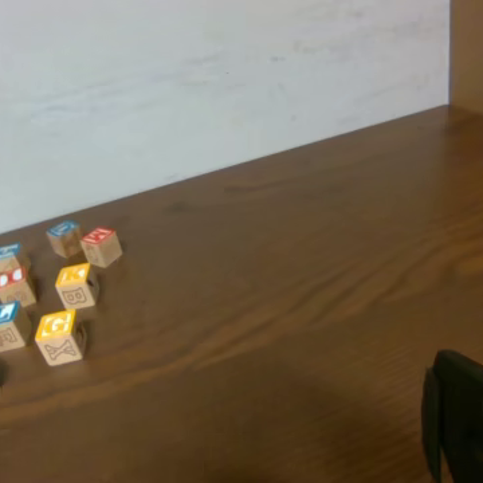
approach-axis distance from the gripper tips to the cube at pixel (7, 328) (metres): 0.233
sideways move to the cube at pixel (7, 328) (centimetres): 16.5 left
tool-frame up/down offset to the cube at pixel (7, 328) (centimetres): 15.1 down
